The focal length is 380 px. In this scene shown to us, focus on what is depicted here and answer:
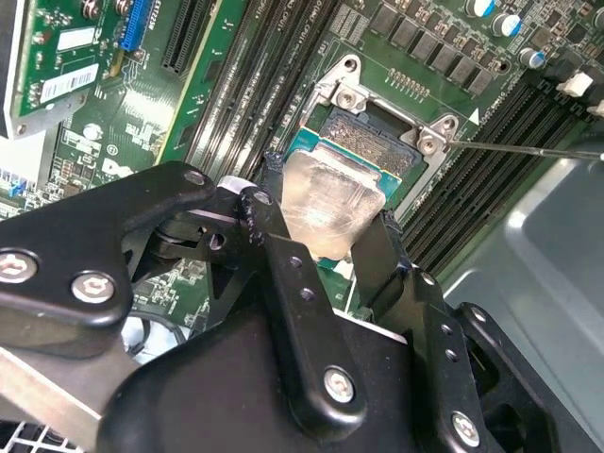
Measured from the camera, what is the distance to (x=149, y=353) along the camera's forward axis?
279 millimetres

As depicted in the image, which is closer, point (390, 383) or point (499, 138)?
point (390, 383)

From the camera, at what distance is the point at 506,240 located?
203 mm

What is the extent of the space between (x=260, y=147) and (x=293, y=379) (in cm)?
13.6

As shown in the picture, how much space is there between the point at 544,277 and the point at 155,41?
0.673ft

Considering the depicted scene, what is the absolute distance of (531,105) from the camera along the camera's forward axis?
6.73 inches

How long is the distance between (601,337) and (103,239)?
6.91 inches

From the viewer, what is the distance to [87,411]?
52mm

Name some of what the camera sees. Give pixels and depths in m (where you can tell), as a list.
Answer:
- thin wire locking lever [529,150]
- cpu [330,203]: 0.145 m

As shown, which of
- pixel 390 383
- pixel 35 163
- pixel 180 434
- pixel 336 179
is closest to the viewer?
pixel 180 434

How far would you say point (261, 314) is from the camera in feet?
0.251

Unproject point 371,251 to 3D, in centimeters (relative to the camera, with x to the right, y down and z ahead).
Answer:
(2.7, 1.0, 14.3)

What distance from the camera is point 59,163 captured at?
18.5cm

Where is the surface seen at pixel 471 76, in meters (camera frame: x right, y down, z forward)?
(0.076, -0.065, 0.164)

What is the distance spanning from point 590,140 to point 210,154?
0.606 ft

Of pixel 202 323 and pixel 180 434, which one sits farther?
pixel 202 323

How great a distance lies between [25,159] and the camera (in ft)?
0.571

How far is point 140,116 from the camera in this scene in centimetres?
17.4
